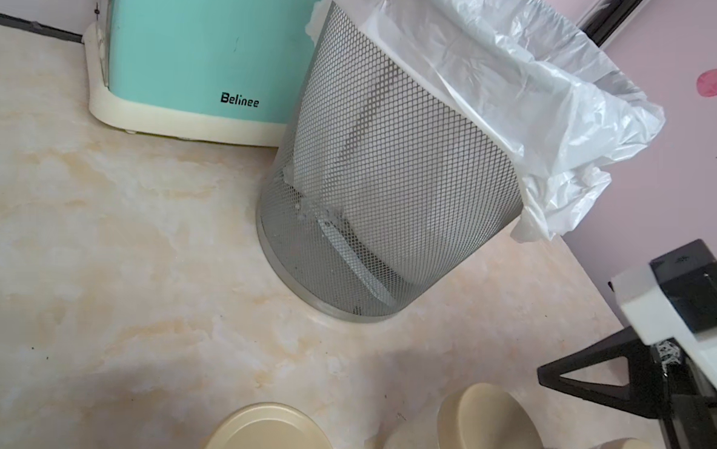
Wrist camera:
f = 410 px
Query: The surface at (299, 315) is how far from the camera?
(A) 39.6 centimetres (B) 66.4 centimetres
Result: (A)
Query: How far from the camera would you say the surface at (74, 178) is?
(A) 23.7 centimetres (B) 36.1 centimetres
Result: (B)
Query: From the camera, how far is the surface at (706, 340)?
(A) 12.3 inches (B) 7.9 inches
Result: (B)
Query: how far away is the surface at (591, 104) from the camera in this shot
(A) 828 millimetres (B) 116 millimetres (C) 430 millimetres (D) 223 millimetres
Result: (D)
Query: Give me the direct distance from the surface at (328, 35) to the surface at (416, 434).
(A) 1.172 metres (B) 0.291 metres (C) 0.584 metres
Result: (B)
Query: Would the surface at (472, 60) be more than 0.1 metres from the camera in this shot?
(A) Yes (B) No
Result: (A)
